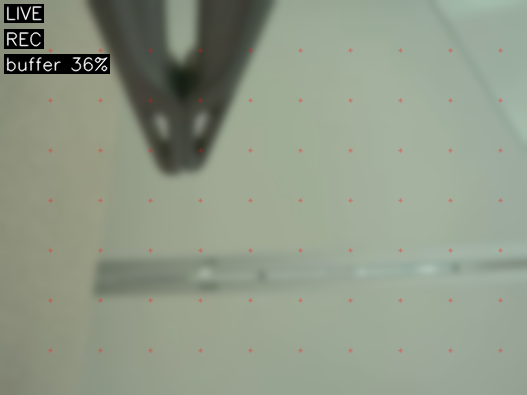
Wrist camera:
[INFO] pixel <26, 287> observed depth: 23.0 cm
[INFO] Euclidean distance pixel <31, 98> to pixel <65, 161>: 7.3 cm
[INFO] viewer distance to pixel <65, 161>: 30.3 cm
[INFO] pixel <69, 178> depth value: 31.4 cm
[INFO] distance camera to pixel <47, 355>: 26.5 cm
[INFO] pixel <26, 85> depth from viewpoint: 23.5 cm
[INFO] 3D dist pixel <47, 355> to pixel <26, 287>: 6.9 cm
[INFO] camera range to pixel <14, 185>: 21.5 cm
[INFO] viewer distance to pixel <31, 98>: 24.2 cm
